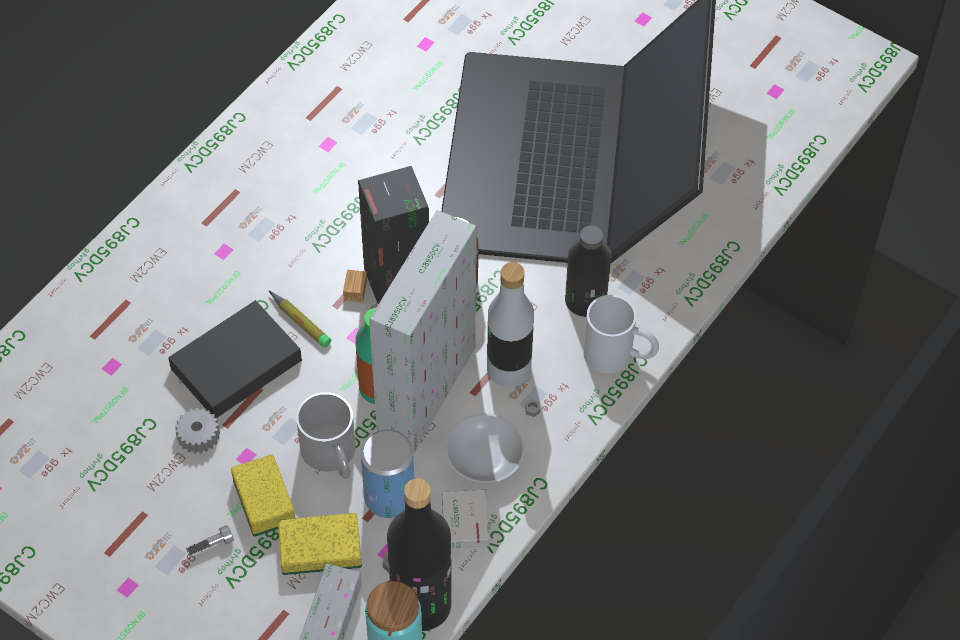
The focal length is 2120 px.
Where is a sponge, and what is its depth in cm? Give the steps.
Pixel: (319, 543)
Endpoints: (280, 547), (359, 540)
Size in the image = sqrt((359 - 280)^2 + (547 - 540)^2) = 79 px
Physical size: about 10.1 cm
Distance = focal length * physical size / size in the image = 2120 * 10.1 / 79 = 271.0 cm
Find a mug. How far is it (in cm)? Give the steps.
Pixel: (613, 335)
Endpoints: (598, 297), (627, 364)
Size in the image = sqrt((627 - 598)^2 + (364 - 297)^2) = 73 px
Physical size: about 10.1 cm
Distance = focal length * physical size / size in the image = 2120 * 10.1 / 73 = 293.3 cm
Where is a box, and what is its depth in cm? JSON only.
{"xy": [390, 224], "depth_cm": 275.0}
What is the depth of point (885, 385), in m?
3.784
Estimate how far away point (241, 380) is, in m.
2.807
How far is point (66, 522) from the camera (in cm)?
272.6
